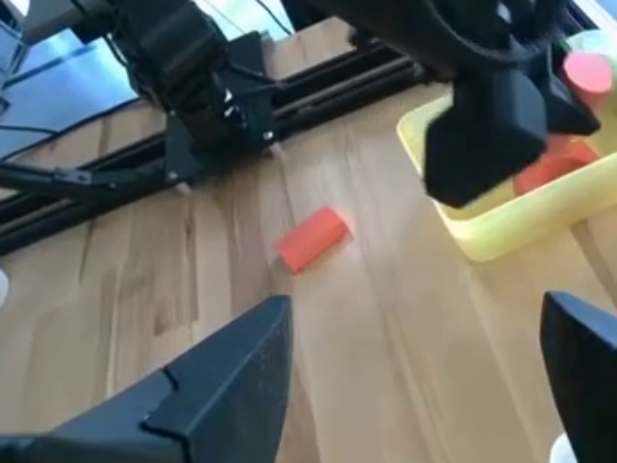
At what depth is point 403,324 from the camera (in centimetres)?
42.8

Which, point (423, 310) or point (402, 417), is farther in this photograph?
point (423, 310)

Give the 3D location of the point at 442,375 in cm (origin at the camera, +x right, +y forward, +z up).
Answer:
(9.4, 39.3, -10.0)

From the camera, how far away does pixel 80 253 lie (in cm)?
62.6

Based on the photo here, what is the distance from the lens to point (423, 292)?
438mm

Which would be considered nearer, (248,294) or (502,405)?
(502,405)

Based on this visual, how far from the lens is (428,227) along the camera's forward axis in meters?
0.47

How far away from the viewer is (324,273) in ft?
1.59

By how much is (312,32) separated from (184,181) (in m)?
0.26

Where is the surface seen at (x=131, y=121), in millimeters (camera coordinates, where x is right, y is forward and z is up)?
(-221, 744, 140)

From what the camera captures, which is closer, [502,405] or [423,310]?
[502,405]

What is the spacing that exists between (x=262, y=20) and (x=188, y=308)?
0.44 meters

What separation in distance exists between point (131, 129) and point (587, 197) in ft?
1.79

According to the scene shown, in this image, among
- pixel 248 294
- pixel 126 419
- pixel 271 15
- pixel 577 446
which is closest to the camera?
pixel 126 419

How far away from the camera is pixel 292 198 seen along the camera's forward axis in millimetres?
553

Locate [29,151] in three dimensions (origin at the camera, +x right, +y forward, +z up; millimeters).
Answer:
(-368, 794, 107)

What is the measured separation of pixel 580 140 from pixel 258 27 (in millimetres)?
471

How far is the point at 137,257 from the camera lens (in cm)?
58.8

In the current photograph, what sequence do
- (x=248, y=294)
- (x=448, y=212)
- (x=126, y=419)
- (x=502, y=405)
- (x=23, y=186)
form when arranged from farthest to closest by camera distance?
(x=23, y=186) > (x=248, y=294) > (x=448, y=212) > (x=502, y=405) > (x=126, y=419)

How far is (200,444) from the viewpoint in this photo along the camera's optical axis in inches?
2.54

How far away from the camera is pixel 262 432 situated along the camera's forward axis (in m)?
0.09

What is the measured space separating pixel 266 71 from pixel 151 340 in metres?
0.33

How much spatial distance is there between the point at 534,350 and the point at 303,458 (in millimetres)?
175
